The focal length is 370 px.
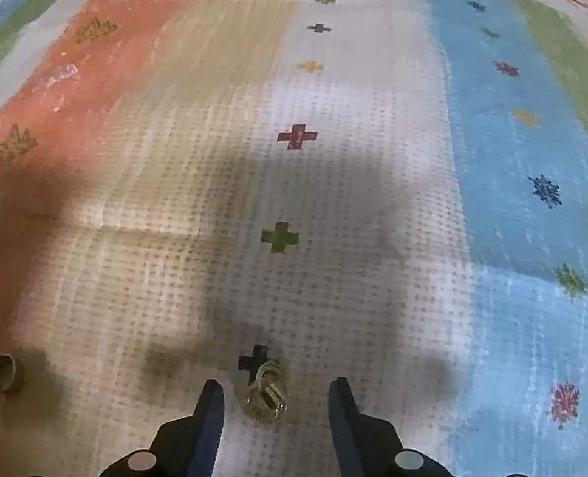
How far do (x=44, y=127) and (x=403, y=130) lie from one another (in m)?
0.221

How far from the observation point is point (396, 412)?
0.125 m

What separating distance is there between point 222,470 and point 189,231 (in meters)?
0.102

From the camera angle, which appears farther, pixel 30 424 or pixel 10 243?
pixel 10 243

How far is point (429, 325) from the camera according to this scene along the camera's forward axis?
0.460 feet

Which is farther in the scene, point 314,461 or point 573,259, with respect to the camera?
point 573,259

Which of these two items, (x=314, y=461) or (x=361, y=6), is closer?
(x=314, y=461)

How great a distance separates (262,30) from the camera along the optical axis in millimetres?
237

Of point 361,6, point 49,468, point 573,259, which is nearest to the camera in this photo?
point 49,468

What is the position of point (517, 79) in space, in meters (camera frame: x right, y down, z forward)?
(0.165, -0.126, 0.225)

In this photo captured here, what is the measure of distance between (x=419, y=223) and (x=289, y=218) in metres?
0.058

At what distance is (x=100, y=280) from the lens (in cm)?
15.3

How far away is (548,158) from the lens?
7.39 inches

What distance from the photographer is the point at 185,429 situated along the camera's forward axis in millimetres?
81

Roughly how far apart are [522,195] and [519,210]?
0.039 ft

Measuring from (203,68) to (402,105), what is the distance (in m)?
0.122

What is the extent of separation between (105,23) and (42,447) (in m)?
0.320

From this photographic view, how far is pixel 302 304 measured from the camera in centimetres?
14.6

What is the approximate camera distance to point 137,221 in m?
0.166

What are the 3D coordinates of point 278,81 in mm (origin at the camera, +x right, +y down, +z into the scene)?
(-8, -94, 208)

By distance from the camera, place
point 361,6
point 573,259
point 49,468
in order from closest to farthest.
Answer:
point 49,468 < point 573,259 < point 361,6

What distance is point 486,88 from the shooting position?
0.703 ft

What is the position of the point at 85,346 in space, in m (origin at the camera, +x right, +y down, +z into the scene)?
(-0.090, 0.044, 0.138)
